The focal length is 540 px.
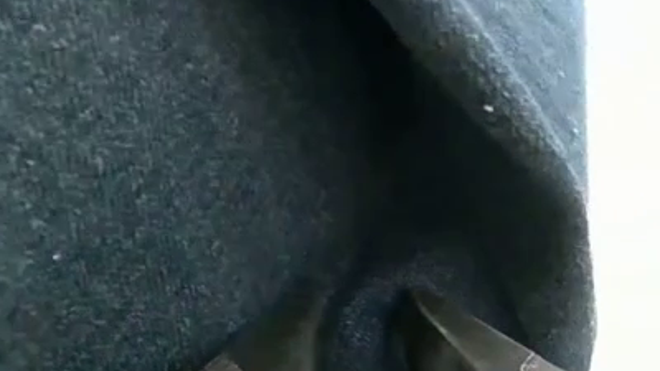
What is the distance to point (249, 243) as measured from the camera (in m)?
0.097

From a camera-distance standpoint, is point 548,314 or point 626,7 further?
point 626,7

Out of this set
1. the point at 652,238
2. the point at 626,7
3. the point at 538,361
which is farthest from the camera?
the point at 626,7

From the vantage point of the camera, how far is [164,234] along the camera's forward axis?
0.285 ft

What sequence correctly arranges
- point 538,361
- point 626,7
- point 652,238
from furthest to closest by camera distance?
point 626,7, point 652,238, point 538,361

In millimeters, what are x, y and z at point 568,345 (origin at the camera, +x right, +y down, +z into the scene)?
(48, 32, 106)

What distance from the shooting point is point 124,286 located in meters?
0.081

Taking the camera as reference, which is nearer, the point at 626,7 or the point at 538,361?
the point at 538,361

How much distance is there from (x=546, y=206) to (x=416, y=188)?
2.8 cm

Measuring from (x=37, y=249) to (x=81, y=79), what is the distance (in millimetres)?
28

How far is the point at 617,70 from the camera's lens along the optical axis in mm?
366

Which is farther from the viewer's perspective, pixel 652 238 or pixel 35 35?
pixel 652 238

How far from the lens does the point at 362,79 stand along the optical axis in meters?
0.121

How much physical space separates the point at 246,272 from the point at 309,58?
0.048 meters

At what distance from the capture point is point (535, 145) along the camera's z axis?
0.321 ft

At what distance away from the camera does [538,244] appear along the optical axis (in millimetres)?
105

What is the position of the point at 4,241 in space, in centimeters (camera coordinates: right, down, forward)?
(-4.5, 0.8, 7.1)

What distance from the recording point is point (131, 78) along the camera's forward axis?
0.293 ft

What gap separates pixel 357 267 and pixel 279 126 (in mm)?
33

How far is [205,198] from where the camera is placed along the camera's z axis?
0.093 metres

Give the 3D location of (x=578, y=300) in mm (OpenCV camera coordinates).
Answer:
(49, 23, 107)

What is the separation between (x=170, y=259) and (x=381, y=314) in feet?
0.135
